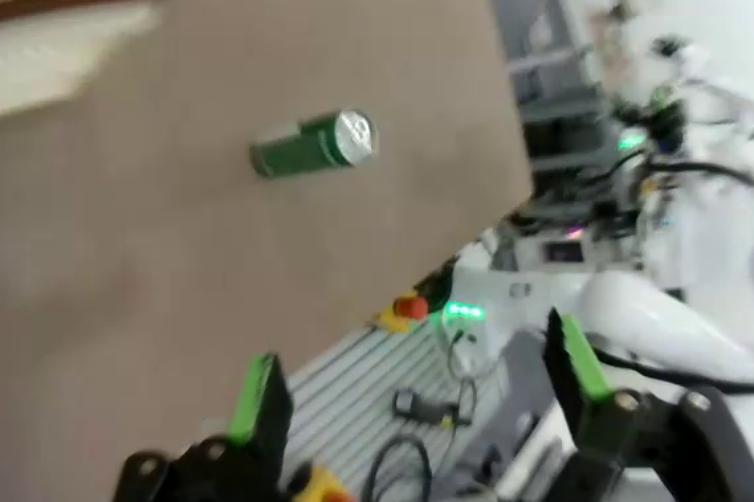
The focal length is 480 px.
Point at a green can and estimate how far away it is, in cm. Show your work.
Position in the image: (341, 139)
Edge pixels: (307, 120), (320, 170)
Size in the image = √((320 − 307)² + (170 − 120)²) = 52 px
True size ≈ 4.6 cm
Depth = focal length × true size / size in the image = 480 × 4.6 / 52 = 42.5 cm
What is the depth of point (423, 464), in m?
0.867
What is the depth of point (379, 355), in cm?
80.1
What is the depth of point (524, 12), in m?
3.400
